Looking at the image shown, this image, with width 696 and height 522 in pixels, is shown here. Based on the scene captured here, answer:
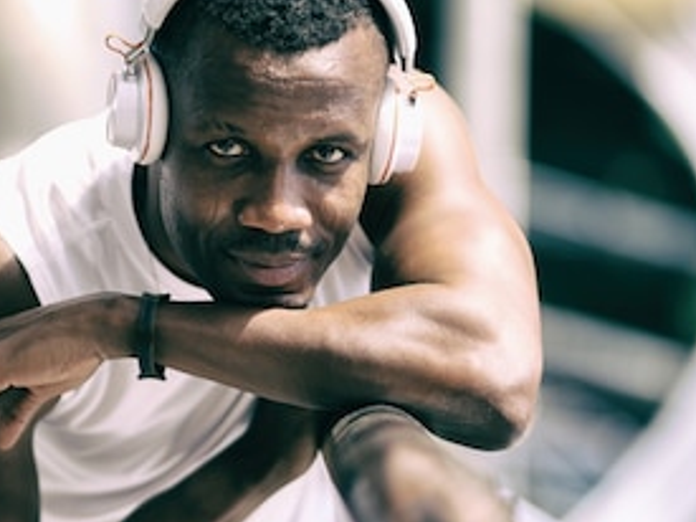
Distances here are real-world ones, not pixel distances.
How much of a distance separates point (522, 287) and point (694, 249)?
57.5 ft

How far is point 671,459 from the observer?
12852 mm

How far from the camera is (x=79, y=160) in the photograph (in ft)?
5.29

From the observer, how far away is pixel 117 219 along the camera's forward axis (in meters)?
1.57

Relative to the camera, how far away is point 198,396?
1.61 meters

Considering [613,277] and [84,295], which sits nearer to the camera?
[84,295]

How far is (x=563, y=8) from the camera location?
1417 centimetres

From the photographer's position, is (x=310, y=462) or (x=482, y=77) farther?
(x=482, y=77)

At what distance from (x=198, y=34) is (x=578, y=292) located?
17.3 m

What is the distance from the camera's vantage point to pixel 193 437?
1.65m

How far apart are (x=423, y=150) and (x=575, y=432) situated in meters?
15.5

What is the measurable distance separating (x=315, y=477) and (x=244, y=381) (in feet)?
1.91

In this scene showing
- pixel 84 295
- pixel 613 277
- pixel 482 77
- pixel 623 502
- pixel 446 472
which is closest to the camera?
pixel 446 472

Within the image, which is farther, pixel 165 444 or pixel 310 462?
pixel 165 444

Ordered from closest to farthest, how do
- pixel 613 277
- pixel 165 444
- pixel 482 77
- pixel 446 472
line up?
pixel 446 472 < pixel 165 444 < pixel 482 77 < pixel 613 277

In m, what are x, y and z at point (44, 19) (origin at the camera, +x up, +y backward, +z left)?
(0.40, -2.38, 0.50)

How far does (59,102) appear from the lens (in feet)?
7.89

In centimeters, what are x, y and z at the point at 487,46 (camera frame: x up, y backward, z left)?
(223, -1523, -144)

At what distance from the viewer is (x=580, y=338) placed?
17779 millimetres

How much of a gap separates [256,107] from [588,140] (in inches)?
656

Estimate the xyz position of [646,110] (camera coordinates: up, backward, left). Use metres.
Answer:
(1.84, -18.03, -3.65)

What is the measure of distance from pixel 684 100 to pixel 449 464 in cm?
1393

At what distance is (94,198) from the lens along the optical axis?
1577 mm
